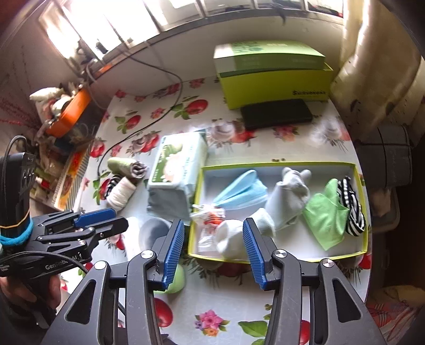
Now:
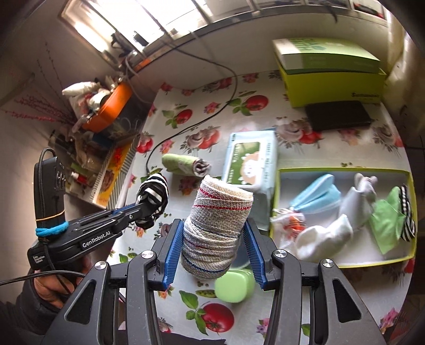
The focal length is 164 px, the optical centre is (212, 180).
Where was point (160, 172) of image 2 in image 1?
[108, 175]
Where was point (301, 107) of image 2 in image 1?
[238, 108]
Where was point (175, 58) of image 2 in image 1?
[129, 65]
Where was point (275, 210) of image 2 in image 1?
[195, 205]
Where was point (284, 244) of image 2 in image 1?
[204, 238]
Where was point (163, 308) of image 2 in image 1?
hidden
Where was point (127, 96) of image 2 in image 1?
[85, 103]
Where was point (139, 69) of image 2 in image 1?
[98, 76]
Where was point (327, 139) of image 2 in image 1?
[259, 137]
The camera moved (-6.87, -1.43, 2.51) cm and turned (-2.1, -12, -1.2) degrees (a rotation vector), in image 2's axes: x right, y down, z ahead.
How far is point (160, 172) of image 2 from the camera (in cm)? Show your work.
In image 1: (108, 175)
Lens distortion: too large to triangulate
Depth by eye ≈ 45.2 cm
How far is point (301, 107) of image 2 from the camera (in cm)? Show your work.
In image 1: (238, 108)
Lens distortion: too large to triangulate
Depth by eye ≈ 32.1 cm
